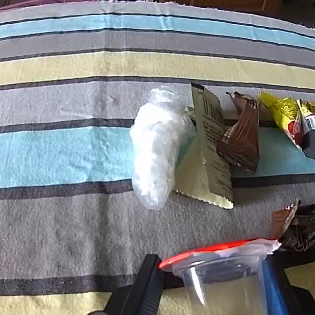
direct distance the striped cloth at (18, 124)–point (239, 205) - 6 inches
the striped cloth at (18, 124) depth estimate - 7 inches
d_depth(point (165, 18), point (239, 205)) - 7 inches
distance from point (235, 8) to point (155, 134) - 57 inches
